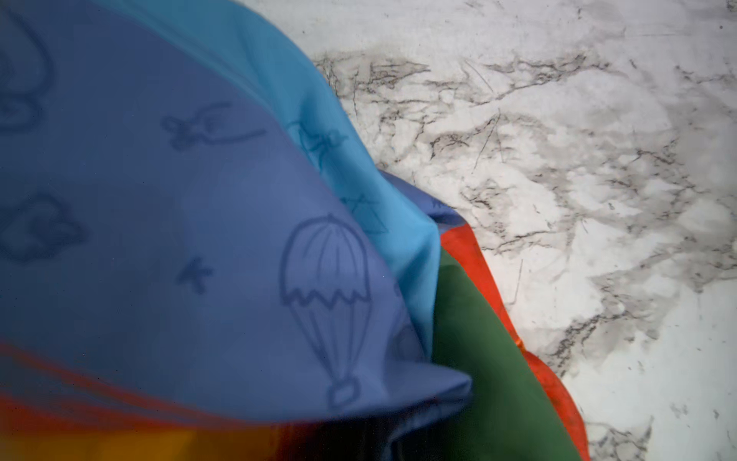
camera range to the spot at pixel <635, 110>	18.0 centimeters
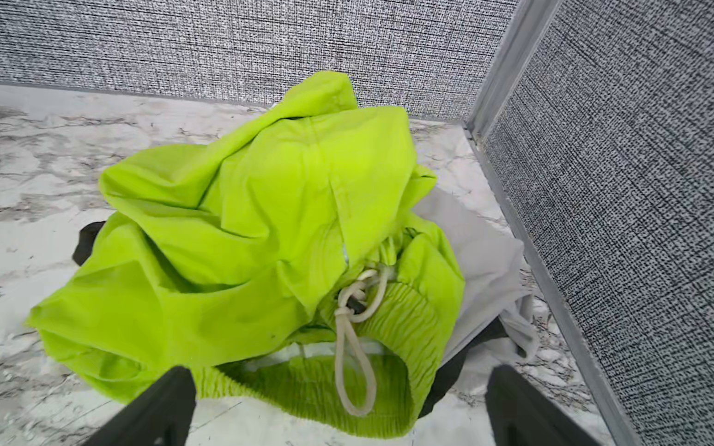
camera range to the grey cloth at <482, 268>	28.4 centimeters
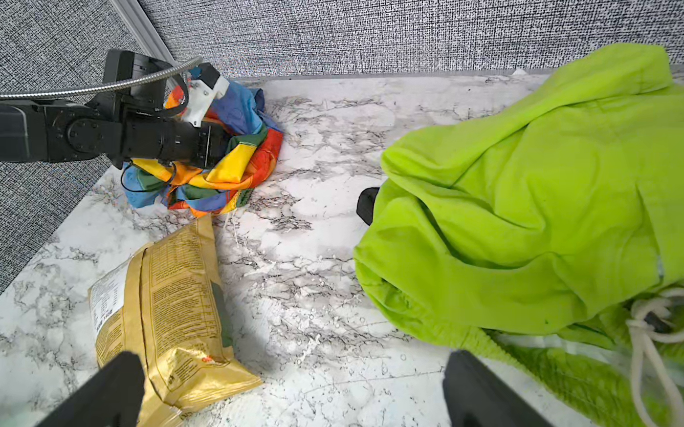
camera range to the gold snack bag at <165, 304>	35.8 centimeters
